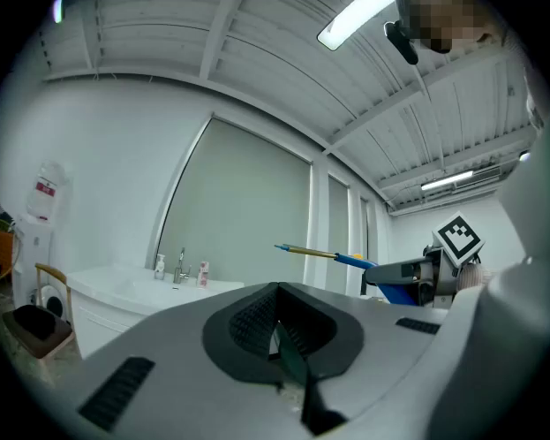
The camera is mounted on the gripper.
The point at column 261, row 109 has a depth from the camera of 1.3 m.
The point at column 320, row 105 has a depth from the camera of 1.3 m.
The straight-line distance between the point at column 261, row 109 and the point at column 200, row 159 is 0.9 m.
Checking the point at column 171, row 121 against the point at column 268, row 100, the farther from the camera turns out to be the point at column 268, row 100.
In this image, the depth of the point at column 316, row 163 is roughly 1.9 m.
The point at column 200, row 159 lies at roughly 1.2 m from the camera.
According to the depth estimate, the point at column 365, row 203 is 2.7 m from the camera.
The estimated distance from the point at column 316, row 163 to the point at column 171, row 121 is 1.9 m.
